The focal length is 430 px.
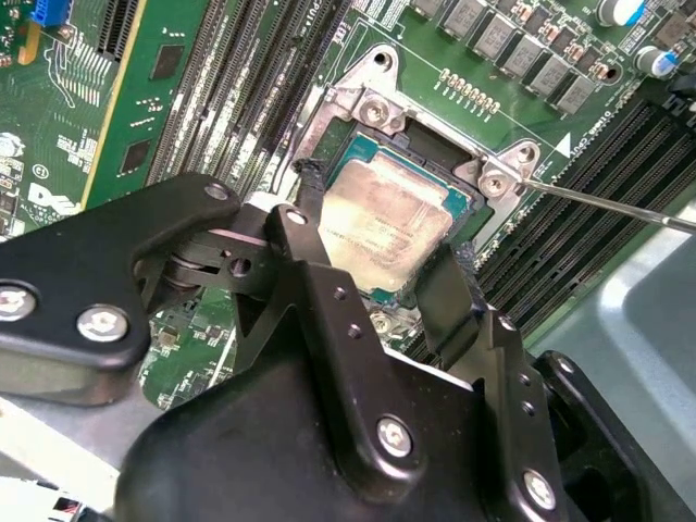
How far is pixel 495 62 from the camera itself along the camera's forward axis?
0.124 meters

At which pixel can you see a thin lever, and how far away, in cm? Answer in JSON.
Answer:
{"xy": [608, 206], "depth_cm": 11.0}

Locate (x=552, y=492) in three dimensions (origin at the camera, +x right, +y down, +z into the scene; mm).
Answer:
(34, 38, 70)

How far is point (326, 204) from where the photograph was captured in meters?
0.144

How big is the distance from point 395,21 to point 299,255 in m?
0.074

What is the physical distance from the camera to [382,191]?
14.1cm

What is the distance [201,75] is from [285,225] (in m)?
0.057

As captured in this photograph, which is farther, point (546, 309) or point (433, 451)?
point (546, 309)

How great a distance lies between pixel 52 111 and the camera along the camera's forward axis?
135 millimetres

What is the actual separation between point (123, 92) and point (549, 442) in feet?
0.394

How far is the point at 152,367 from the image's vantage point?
0.646ft

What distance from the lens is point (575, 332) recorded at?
17.2cm

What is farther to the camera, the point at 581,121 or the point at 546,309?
the point at 546,309

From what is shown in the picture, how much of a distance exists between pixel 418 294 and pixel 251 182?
0.229 feet

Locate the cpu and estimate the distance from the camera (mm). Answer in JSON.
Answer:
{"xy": [387, 224], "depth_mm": 147}

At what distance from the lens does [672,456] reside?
0.407ft

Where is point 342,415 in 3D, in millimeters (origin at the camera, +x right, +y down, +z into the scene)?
(-1, 23, 63)

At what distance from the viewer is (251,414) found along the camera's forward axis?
6.2 cm

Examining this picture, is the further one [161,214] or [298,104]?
[298,104]
